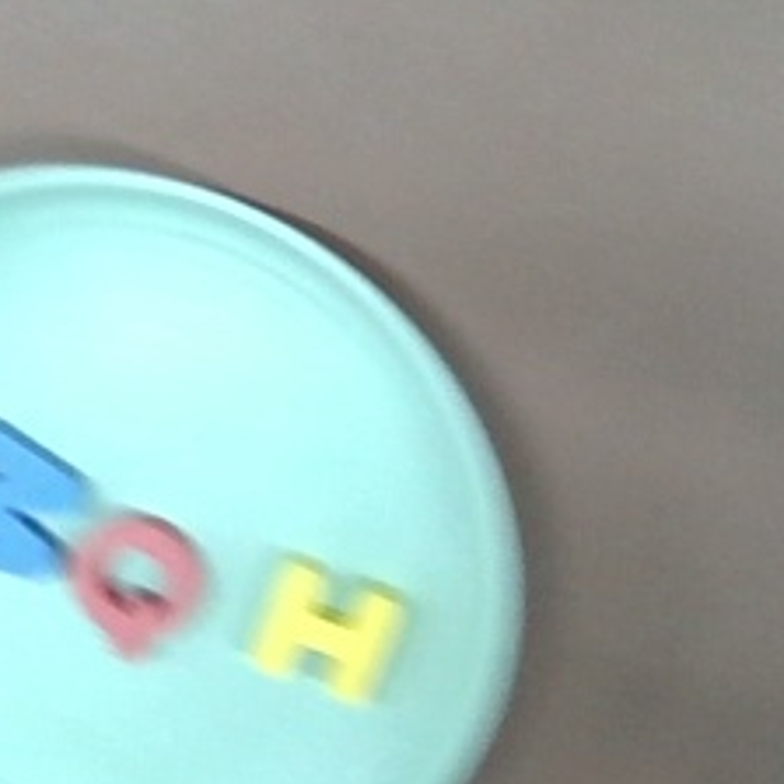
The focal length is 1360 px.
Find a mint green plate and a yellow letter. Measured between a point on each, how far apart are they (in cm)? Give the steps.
Mint green plate: pixel (222, 383), depth: about 33.4 cm
Yellow letter: pixel (299, 621), depth: about 34.2 cm
Gap in the image plane: about 6.2 cm
Depth gap = 34.2 - 33.4 = 0.8 cm
Straight-line distance = sqrt(gap in the image plane^2 + depth gap^2) = sqrt(6.2^2 + 0.8^2) = 6.3 cm
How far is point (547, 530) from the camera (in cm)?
33.7
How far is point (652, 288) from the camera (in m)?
0.315
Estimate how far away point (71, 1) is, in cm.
31.5
